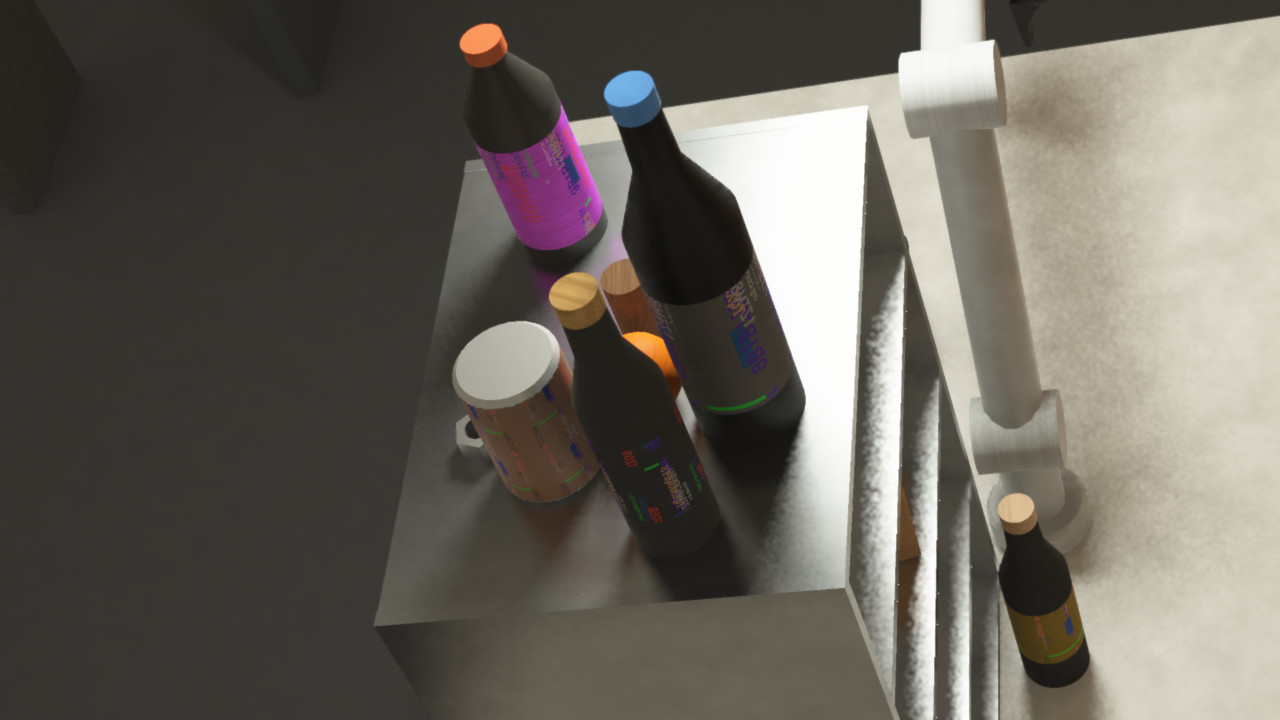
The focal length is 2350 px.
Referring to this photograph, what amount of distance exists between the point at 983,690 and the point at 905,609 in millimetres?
318

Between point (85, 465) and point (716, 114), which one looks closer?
point (716, 114)

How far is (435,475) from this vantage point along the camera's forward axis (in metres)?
1.639

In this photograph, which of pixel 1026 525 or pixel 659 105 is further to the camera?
pixel 1026 525

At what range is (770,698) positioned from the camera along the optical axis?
1.589 meters

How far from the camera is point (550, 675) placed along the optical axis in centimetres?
159.3

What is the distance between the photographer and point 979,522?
2123 mm

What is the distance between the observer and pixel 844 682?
156.5 centimetres

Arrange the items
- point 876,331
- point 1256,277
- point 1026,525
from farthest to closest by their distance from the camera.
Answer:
point 1256,277 > point 1026,525 > point 876,331

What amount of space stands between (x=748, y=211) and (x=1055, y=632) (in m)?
0.543

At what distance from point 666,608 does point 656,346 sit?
0.184 metres

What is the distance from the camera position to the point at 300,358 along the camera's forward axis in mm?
3712

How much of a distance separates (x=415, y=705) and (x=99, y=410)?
0.878 m

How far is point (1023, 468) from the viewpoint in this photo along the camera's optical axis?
2104 mm

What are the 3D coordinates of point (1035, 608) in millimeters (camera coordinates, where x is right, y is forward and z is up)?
(337, 2006, -212)

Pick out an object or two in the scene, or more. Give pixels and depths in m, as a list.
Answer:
- bottle (634,427): 1.436 m

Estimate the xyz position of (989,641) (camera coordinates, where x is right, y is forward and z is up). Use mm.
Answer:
(317, 2135, -255)

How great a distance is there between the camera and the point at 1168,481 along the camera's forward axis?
2208 mm
